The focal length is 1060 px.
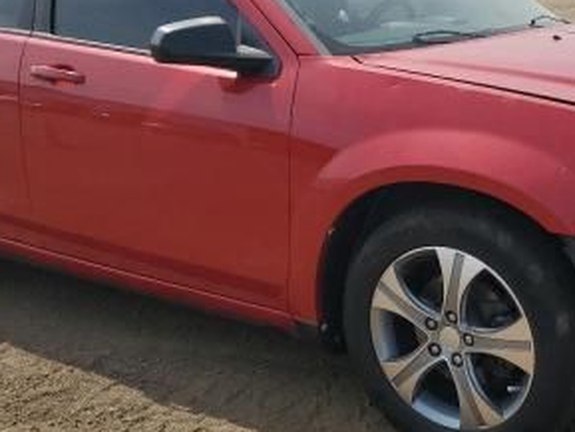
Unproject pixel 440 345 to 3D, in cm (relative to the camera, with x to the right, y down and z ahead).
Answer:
(44, 37, 305)

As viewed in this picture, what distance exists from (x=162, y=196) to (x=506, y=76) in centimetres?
125

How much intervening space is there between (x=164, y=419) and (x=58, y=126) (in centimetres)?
112

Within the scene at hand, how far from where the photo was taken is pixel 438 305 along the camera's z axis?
3.06 meters

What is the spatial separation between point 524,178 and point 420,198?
39 cm

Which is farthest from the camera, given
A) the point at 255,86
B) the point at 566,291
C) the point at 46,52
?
the point at 46,52

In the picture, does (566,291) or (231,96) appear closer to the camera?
(566,291)

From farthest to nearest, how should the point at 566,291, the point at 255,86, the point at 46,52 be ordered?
the point at 46,52, the point at 255,86, the point at 566,291

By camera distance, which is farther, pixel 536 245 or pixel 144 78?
pixel 144 78

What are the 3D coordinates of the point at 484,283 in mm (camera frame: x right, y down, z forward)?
(555, 191, 2949)

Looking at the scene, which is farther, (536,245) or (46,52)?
(46,52)

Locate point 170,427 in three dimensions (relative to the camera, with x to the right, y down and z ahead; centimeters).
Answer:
(-38, 68, 347)

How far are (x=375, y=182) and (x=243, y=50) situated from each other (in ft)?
2.07

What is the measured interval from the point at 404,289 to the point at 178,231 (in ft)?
2.92

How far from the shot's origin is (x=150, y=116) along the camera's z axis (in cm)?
355

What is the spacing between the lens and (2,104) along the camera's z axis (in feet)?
13.3

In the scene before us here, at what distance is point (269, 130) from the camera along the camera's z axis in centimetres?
327

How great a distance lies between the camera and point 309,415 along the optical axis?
137 inches

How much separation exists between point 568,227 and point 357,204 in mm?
686

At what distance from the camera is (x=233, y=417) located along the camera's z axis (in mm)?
3513

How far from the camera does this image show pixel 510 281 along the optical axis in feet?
9.30

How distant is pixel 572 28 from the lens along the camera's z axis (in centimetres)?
388

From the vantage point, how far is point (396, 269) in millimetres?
3062
